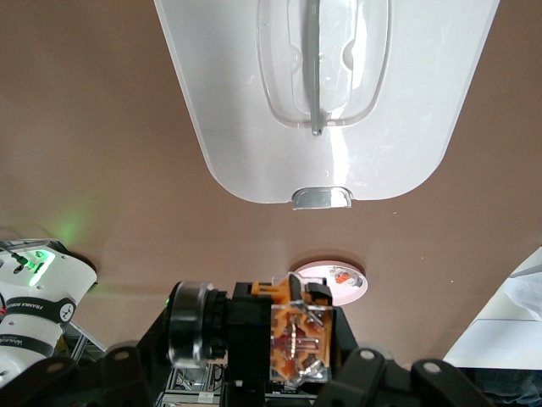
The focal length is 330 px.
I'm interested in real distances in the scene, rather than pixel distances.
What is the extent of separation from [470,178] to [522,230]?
19.2cm

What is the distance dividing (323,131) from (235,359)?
0.220m

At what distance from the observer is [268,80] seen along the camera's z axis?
266mm

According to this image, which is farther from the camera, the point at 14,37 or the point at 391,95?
the point at 14,37

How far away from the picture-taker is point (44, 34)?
392mm

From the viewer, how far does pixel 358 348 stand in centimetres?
11.7

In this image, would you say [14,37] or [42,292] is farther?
[42,292]

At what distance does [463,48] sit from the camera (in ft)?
0.783

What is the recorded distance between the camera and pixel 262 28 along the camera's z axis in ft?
0.780

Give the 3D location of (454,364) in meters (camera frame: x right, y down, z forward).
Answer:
(0.635, 0.552, 1.144)

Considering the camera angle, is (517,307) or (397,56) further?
(517,307)

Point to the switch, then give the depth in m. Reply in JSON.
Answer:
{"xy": [292, 338], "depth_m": 0.129}

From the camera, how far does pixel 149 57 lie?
0.403 metres

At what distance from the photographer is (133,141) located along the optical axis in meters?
0.498

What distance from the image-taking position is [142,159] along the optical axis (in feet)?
1.721

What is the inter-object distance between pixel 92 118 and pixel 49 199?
0.237 m

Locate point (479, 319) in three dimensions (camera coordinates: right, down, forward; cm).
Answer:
(55.9, 30.4, 88.2)

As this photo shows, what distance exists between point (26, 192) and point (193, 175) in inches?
12.77
